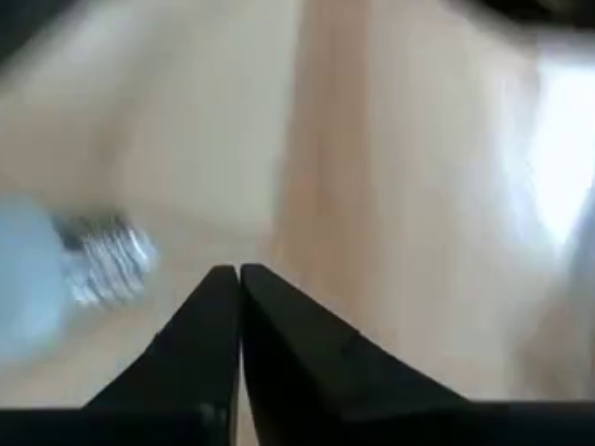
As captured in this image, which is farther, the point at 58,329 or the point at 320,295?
the point at 320,295

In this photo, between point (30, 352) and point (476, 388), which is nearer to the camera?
point (30, 352)

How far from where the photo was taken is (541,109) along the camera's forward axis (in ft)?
0.700

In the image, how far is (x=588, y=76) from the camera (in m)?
0.228

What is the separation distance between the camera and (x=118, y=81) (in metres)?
0.157

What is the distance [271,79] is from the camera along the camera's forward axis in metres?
0.177

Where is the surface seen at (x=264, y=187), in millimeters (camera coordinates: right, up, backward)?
(-10, 10, -163)

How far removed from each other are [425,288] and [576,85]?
0.353 feet

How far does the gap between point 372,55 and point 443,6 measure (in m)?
0.041

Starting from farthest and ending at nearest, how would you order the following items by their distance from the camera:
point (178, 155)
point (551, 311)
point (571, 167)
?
1. point (571, 167)
2. point (551, 311)
3. point (178, 155)

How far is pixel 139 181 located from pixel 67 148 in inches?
0.84

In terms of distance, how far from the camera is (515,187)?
197 mm

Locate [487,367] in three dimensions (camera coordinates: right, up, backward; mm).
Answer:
(51, -39, -171)

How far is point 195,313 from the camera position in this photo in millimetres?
81

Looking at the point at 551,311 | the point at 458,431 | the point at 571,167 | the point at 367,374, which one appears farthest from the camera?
the point at 571,167

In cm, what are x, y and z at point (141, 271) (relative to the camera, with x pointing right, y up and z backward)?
(-4.0, -1.2, -14.3)

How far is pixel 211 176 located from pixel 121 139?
2.7 cm

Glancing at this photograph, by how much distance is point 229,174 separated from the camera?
0.161 m

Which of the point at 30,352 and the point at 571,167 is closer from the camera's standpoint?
the point at 30,352

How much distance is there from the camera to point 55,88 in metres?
0.149

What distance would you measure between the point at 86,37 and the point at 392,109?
0.321 ft

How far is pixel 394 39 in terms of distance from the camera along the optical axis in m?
0.201

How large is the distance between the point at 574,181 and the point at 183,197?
133mm
